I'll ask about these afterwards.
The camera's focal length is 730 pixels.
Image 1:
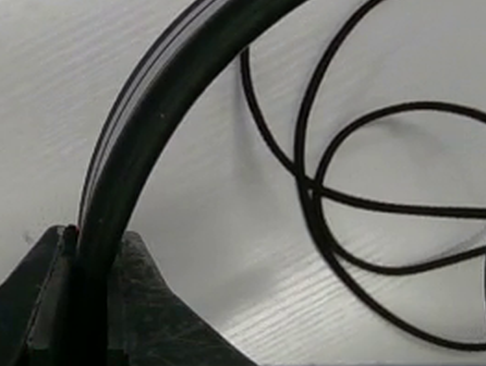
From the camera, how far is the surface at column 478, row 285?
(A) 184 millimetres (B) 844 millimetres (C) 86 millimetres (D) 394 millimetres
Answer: D
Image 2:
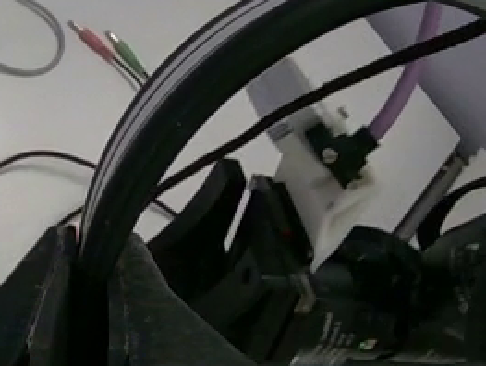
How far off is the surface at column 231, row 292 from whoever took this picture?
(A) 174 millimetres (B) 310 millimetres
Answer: B
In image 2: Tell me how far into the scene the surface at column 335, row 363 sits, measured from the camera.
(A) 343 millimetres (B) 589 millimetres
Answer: A
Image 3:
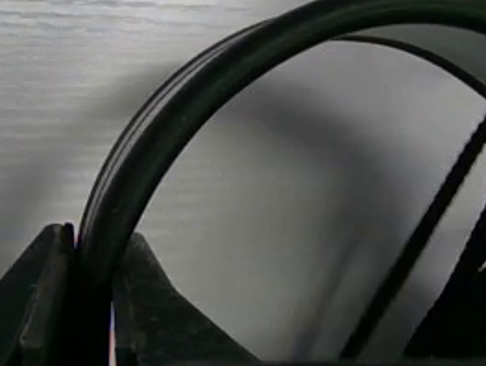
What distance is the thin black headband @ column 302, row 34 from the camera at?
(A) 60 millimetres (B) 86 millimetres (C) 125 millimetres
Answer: C
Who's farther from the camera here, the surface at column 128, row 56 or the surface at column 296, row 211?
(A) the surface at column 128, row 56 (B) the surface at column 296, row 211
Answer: B
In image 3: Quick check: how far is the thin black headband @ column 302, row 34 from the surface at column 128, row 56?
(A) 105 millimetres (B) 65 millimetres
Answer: B
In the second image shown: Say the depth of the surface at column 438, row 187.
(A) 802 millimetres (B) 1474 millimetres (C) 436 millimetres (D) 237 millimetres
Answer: A
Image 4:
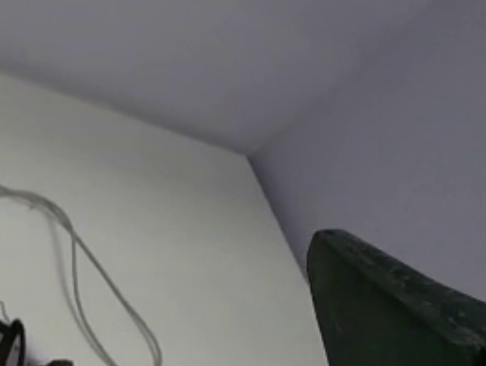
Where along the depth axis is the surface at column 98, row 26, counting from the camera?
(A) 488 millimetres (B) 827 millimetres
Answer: B
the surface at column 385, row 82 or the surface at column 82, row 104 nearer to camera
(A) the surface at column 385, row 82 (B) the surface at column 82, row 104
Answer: B
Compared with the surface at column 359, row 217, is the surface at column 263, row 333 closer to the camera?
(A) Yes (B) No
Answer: A
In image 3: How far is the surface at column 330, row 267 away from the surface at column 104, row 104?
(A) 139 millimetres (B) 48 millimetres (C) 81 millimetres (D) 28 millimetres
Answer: C
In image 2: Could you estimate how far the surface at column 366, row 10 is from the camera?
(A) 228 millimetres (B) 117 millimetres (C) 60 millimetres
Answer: B
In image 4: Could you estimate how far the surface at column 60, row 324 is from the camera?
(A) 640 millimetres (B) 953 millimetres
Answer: A
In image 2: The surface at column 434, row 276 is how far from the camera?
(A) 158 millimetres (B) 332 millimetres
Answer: B
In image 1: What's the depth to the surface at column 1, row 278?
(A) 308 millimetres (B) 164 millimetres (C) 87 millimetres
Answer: A
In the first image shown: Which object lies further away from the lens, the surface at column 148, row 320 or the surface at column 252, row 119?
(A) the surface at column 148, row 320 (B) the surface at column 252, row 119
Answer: B
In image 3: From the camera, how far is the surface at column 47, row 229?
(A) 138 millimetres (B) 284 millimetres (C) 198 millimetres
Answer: A
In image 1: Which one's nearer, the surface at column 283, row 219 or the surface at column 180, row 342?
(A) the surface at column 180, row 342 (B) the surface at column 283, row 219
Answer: A
